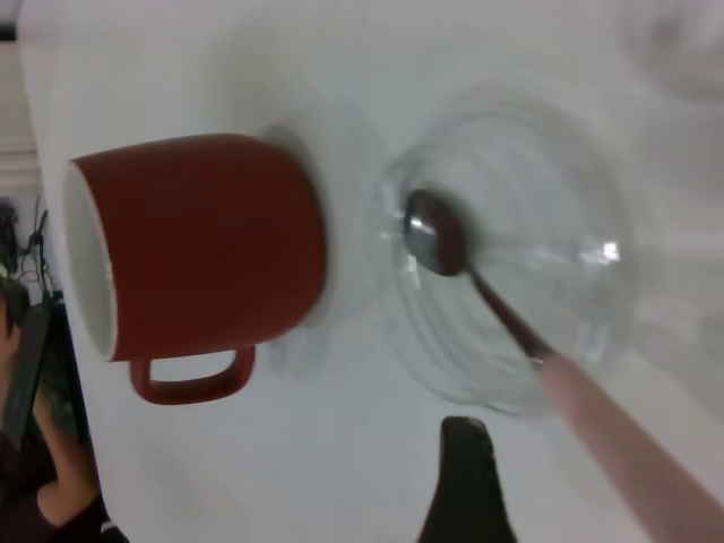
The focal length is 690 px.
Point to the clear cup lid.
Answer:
(510, 284)

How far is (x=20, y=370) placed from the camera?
130.0 cm

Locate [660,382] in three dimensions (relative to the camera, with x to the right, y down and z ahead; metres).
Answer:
(0.072, 0.025, 0.165)

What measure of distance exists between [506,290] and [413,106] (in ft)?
0.220

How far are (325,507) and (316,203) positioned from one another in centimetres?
14.7

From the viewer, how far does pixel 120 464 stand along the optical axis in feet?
2.317

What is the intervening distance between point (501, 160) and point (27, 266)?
1.492 meters

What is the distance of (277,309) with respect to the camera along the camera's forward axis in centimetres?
27.5

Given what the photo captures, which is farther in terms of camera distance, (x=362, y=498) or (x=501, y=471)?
(x=362, y=498)

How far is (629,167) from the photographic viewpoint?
0.530ft

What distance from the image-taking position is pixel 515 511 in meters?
0.216

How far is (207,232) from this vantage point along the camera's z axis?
249 mm

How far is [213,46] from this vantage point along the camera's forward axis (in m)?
0.342

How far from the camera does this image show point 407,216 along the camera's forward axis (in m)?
0.231

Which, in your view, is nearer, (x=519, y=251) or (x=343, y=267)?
(x=519, y=251)

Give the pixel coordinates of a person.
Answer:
(24, 454)

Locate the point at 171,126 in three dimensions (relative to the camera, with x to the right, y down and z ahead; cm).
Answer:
(-11.0, -9.0, 41.0)

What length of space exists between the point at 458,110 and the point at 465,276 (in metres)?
0.051

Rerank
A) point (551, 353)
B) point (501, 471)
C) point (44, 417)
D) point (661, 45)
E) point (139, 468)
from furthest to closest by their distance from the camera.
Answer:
point (44, 417) > point (139, 468) > point (501, 471) > point (551, 353) > point (661, 45)
